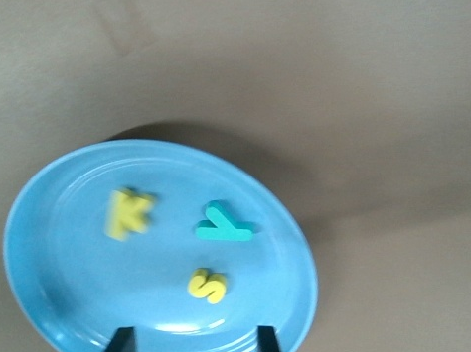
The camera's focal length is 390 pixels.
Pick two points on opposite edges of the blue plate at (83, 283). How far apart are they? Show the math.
Physical size ≈ 19.3 cm
Opposite edges: (14, 204), (307, 329)
Size in pixels = √((307 - 14)² + (329 - 204)²) = 319 px
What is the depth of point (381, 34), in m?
0.185
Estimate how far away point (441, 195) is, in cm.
21.8
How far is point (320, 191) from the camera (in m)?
0.225
